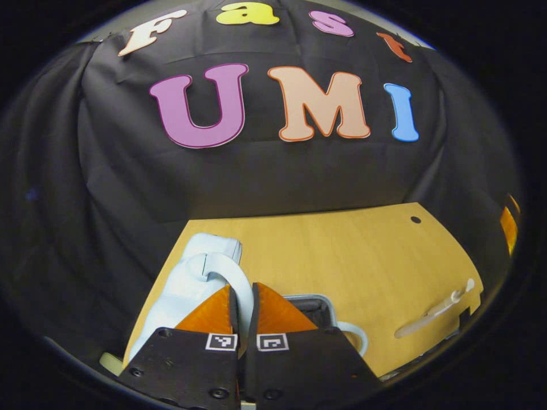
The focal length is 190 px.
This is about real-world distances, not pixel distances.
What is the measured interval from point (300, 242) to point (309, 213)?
172 millimetres

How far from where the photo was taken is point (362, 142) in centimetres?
52.5

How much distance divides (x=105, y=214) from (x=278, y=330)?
842 mm

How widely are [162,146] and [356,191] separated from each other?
2.257 ft

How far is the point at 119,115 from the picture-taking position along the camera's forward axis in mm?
353

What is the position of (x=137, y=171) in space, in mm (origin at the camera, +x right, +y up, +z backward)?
(-456, 133, -481)

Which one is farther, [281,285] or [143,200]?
[143,200]

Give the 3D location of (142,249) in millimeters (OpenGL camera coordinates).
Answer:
(-586, -229, -645)

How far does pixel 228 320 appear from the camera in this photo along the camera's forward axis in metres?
0.080

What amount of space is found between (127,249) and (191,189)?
49.4cm

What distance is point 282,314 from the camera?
9.1cm

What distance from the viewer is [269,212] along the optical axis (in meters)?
0.652

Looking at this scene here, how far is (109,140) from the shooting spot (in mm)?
385

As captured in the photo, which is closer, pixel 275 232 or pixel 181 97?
pixel 181 97

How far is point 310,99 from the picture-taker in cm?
43.3

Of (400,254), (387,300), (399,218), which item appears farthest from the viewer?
(399,218)

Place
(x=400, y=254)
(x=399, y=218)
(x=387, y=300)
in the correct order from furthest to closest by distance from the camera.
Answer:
(x=399, y=218)
(x=400, y=254)
(x=387, y=300)

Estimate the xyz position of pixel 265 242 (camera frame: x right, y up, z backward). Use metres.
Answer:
(-0.022, -0.133, -0.561)

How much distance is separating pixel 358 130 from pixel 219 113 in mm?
429

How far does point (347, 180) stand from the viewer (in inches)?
23.76

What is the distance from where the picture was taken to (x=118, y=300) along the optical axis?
49.2 cm

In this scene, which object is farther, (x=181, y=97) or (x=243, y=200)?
(x=243, y=200)

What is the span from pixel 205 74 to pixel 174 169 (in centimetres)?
35.4
